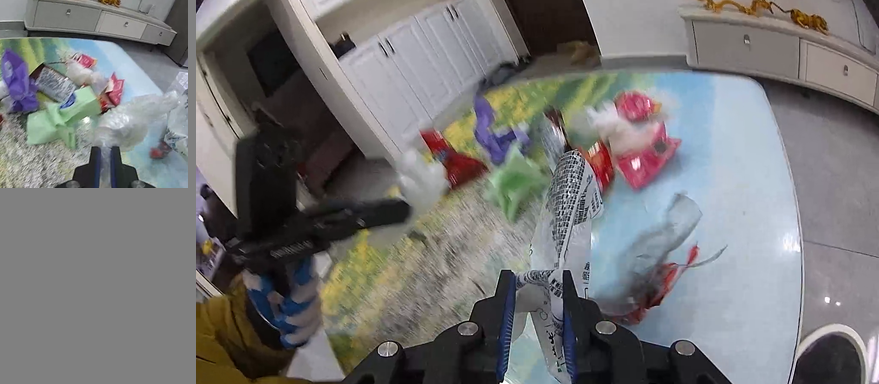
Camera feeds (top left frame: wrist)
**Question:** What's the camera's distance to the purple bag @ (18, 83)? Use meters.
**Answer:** 0.200 m.

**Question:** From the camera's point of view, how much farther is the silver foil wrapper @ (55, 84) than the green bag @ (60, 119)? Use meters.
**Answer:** 0.053 m.

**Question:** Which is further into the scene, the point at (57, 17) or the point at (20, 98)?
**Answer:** The point at (57, 17).

